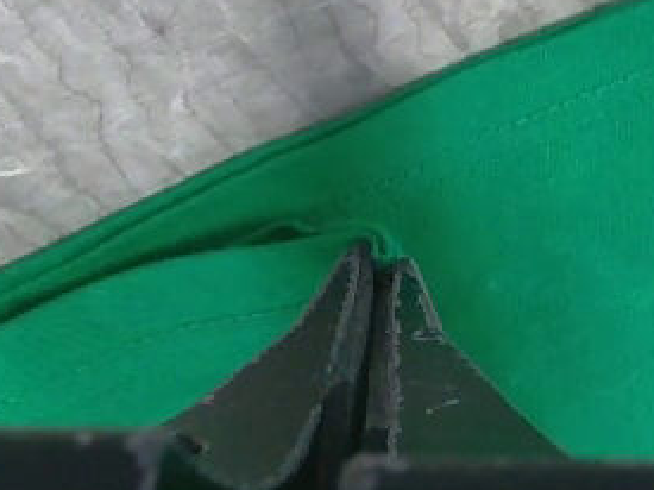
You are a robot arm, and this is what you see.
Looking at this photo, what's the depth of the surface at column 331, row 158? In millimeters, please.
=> Approximately 165 mm.
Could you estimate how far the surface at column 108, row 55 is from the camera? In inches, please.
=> Maybe 6 in.
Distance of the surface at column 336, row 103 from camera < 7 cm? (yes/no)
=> No.
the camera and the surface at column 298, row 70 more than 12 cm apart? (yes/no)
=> Yes.
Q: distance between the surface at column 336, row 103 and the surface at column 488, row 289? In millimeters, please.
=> roughly 52 mm
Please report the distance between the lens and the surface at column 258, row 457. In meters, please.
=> 0.07 m from the camera.
